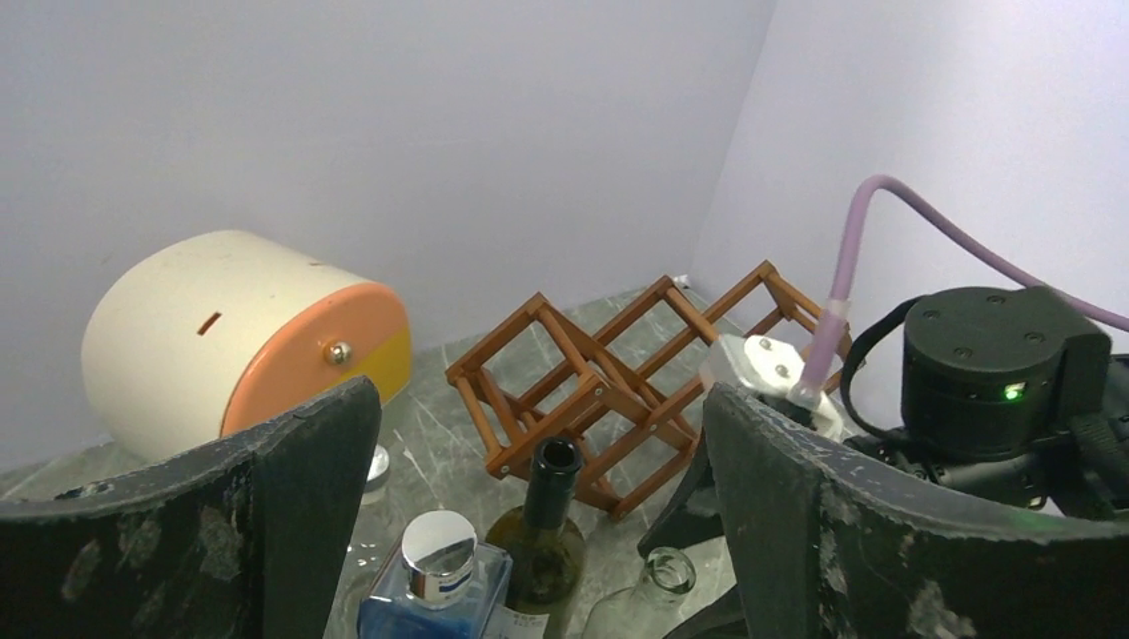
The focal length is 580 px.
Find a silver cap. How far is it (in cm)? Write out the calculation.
Location: (441, 539)
Edge pixels: (404, 558), (473, 558)
Apparent size = 473 − 404 = 69 px
Physical size ≈ 3.0 cm
Distance = focal length × physical size ÷ apparent size = 580 × 3.0 ÷ 69 = 25.2 cm
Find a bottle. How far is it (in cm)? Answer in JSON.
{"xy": [534, 531], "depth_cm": 36.3}
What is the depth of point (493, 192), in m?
0.758
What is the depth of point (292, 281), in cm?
48.9
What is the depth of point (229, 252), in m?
0.512
